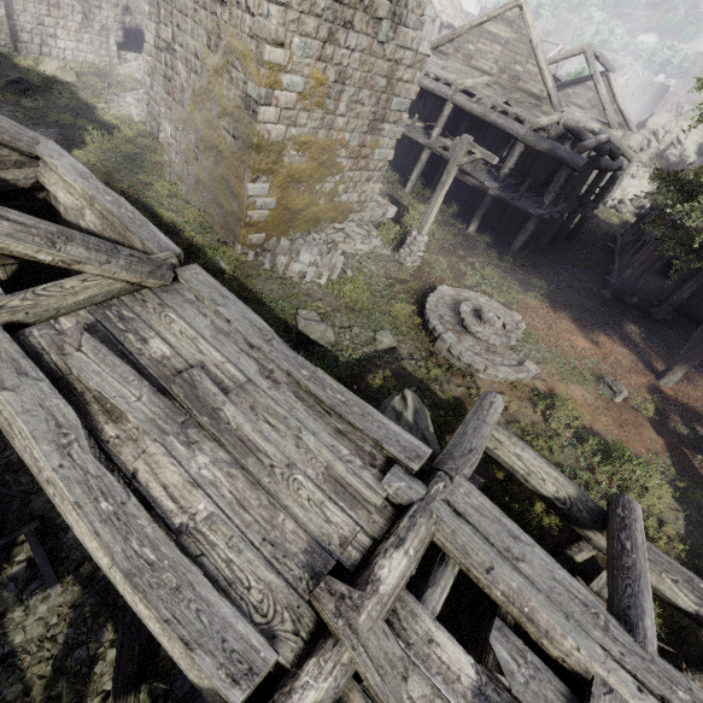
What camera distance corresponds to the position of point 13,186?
7.10m

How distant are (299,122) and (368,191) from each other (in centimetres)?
446

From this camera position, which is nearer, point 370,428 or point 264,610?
point 264,610

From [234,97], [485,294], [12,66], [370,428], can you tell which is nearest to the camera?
[370,428]

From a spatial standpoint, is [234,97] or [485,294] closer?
[234,97]

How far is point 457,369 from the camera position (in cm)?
1156

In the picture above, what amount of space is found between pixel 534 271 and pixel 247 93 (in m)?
14.2

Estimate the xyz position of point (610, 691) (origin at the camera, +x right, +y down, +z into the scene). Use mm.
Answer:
(2174, 2858, 3331)

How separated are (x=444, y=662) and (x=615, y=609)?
211 centimetres

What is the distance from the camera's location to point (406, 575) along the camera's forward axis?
11.6 ft

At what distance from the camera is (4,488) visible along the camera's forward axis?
21.9 feet

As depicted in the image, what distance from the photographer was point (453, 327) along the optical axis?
1239 centimetres

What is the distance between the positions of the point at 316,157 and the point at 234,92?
2.89 meters

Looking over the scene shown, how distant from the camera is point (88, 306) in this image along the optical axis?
4.96 metres

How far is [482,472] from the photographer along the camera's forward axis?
901 centimetres

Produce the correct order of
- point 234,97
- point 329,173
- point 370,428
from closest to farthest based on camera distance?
point 370,428 → point 234,97 → point 329,173

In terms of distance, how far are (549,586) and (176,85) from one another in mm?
16211

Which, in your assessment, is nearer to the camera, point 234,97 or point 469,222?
point 234,97

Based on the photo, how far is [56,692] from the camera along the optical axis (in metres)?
5.46

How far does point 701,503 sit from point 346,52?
15.1m

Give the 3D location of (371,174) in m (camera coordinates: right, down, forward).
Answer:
(0.75, -6.67, 14.46)

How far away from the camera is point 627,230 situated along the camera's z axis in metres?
23.9

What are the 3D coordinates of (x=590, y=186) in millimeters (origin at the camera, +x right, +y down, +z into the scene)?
(11922, -8271, 19523)
